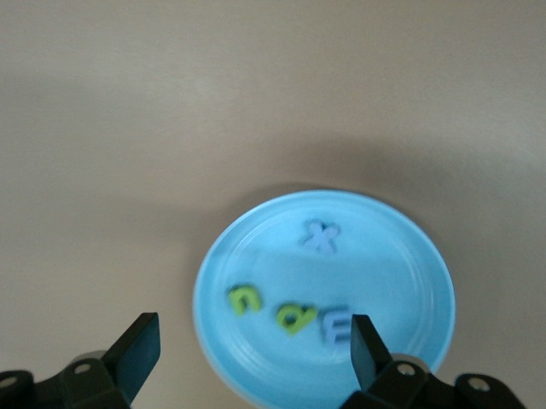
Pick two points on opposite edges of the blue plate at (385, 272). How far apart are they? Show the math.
Actual size: about 19.6 cm
Opposite edges: (200, 342), (439, 253)
Size in pixels = sqrt((439 - 200)^2 + (342 - 253)^2) = 255 px
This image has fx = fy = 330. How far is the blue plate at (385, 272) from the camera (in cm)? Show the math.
Distance from the camera = focal length * actual size / size in pixels = 330 * 19.6 / 255 = 25.4 cm
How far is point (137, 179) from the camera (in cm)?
27.0
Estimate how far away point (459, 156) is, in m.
0.25
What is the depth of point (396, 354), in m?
0.12
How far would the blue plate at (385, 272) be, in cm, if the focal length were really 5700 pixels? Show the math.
Distance from the camera = focal length * actual size / size in pixels = 5700 * 19.6 / 255 = 438.1 cm
